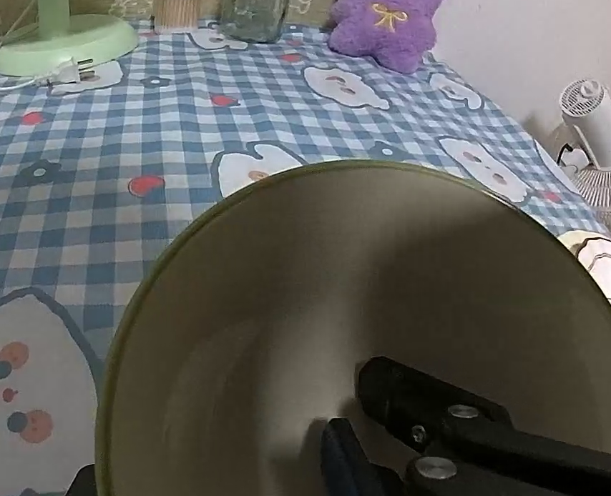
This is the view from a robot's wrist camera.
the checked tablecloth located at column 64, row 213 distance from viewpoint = 0.22 meters
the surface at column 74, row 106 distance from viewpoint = 0.31 meters
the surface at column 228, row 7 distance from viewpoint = 0.47 meters
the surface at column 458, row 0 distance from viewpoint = 0.60 meters
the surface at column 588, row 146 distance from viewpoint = 0.65 meters
